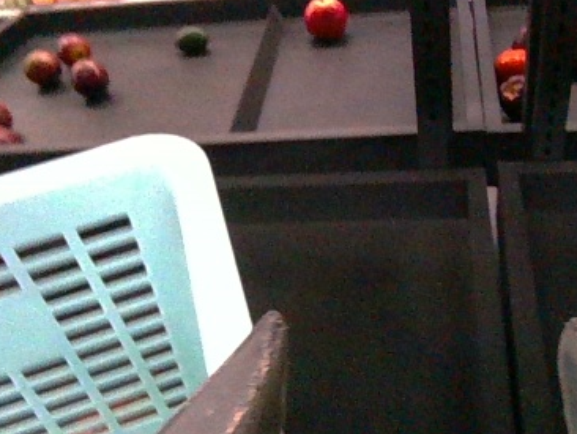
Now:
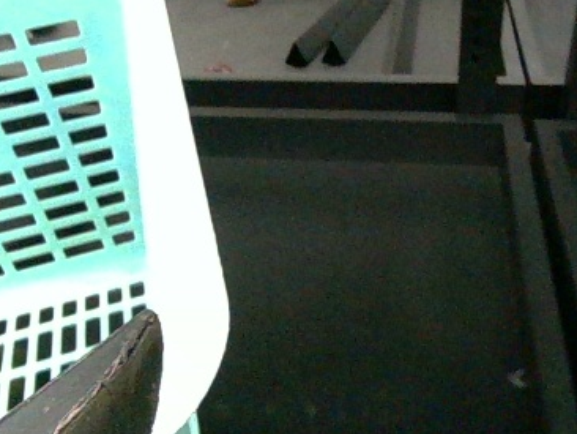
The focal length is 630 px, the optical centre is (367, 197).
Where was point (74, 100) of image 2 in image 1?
[128, 287]
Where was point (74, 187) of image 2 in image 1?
[128, 365]
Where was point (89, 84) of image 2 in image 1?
[142, 272]
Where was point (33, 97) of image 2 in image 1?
[87, 289]
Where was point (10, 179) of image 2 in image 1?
[63, 360]
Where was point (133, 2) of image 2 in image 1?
[191, 221]
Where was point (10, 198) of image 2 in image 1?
[63, 377]
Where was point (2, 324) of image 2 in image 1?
out of view
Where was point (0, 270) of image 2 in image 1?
out of view
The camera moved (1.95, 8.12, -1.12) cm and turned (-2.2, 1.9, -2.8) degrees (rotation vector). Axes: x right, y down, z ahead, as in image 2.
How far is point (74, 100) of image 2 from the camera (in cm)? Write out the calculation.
In image 1: (128, 287)
Lens distortion: small
With the camera's turn undone = (128, 287) rotated by (2.2, -1.9, 2.8) degrees = (101, 251)
Shift in y = 251 - 100 = 151 px
Pixels from centre = 251 - 197 = 54 px
Depth = (focal length × move down - pixels from centre × move ahead) / shift = (630 × 8.12 - 54 × (-1.12)) / 151 = (5115.6 - (-60.48)) / 151 = 5176.08 / 151 = 34.3 cm
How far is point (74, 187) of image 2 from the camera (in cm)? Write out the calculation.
In image 1: (128, 365)
Lens distortion: small
With the camera's turn undone = (128, 365) rotated by (2.2, -1.9, 2.8) degrees = (99, 329)
Shift in y = 329 - 187 = 142 px
Pixels from centre = 329 - 197 = 132 px
Depth = (focal length × move down - pixels from centre × move ahead) / shift = (630 × 8.12 - 132 × (-1.12)) / 142 = (5115.6 - (-147.84)) / 142 = 5263.44 / 142 = 37.1 cm
